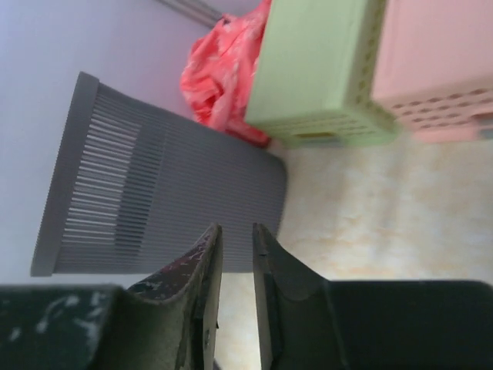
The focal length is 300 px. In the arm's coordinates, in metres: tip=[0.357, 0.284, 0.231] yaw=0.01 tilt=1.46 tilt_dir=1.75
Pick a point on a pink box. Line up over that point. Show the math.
Pink box: pixel (434, 77)
Going straight down, the gripper lands at: (445, 277)
Gap right in the picture ≈ 0.071 m, after correcting for the viewing angle (in raw pixels, the point is left of the landing spot)
Gap up in the picture ≈ 0.114 m
Picture right, in the arm's axes = (cos(yaw), sin(yaw)) = (cos(0.01), sin(0.01)) = (1.000, 0.010)
Picture up, in the arm's axes = (-sin(yaw), cos(yaw)) = (-0.010, 1.000)
Move = gap right · picture right + gap up · picture up = 0.071 · (1.000, 0.010) + 0.114 · (-0.010, 1.000) = (0.070, 0.115) m
Goal = tip + move = (0.357, 0.284) + (0.070, 0.115) = (0.427, 0.399) m
Distance to move = √(0.070² + 0.115²) = 0.135 m
Lined up before moving (within 0.02 m)? 0.135 ≥ 0.02, so no
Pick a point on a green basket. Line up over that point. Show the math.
Green basket: pixel (313, 76)
Going straight down, the gripper lands at: (445, 277)
Gap right in the picture ≈ -0.030 m
Gap up in the picture ≈ 0.207 m
Picture right, in the arm's axes = (cos(yaw), sin(yaw)) = (cos(0.01), sin(0.01)) = (1.000, 0.010)
Picture up, in the arm's axes = (-sin(yaw), cos(yaw)) = (-0.010, 1.000)
Move = gap right · picture right + gap up · picture up = -0.030 · (1.000, 0.010) + 0.207 · (-0.010, 1.000) = (-0.032, 0.207) m
Goal = tip + move = (0.357, 0.284) + (-0.032, 0.207) = (0.325, 0.491) m
Distance to move = √((-0.032)² + 0.207²) = 0.209 m
Lined up before moving (within 0.02 m)? 0.209 ≥ 0.02, so no
